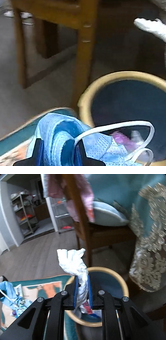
Work out how far the blue mask at <62, 135> is from the camera's viewpoint. (in cm) Round it.
approximately 12cm
Work out how far pixel <56, 92> is from the camera's viewpoint. (in cm) Round it.
approximately 80cm
Work out how far pixel <39, 117> is from the camera's viewpoint. (in cm) Round it.
approximately 41cm
Work out how far pixel <6, 25> is from the camera's viewpoint. (in cm) Round it.
approximately 128cm
Work out how far pixel <48, 69> is from the camera's viewpoint. (in cm) Round it.
approximately 91cm
Work out how far pixel <71, 50> is from the camera's viewpoint. (in cm) Round it.
approximately 104cm
Less than 90cm from the camera: is that where pixel <5, 107> is? Yes or no?
yes
